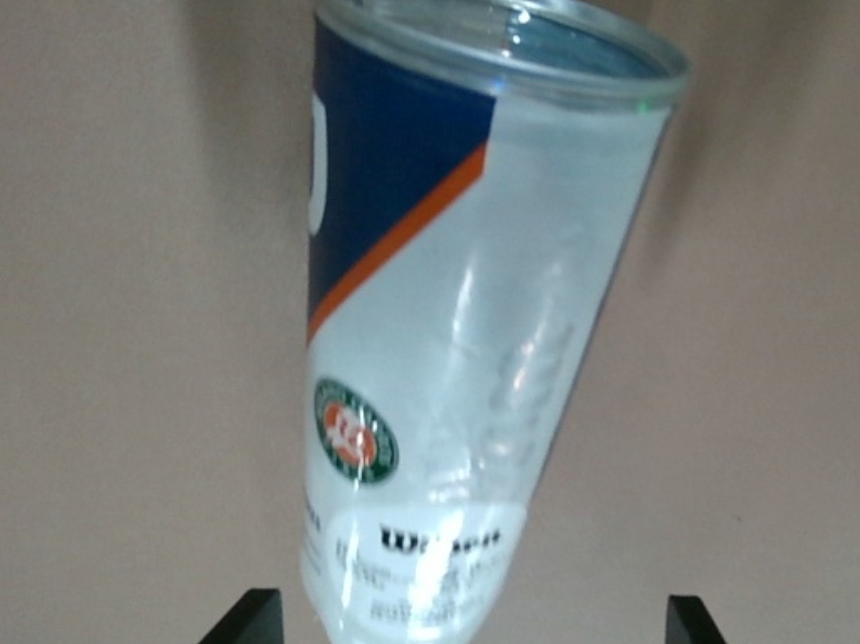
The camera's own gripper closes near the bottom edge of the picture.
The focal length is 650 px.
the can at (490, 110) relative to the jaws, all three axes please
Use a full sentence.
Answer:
It's 0.6 cm to the right, 11.2 cm up and 4.8 cm back.
